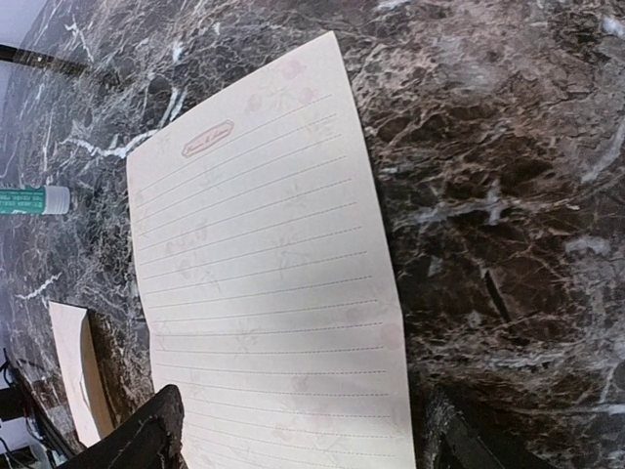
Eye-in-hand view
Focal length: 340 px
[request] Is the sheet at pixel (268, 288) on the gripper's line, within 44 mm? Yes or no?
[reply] yes
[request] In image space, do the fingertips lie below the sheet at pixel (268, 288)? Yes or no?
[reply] yes
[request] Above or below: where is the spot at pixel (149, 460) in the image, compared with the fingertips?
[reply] below
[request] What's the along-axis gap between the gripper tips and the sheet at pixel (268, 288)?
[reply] 4 cm
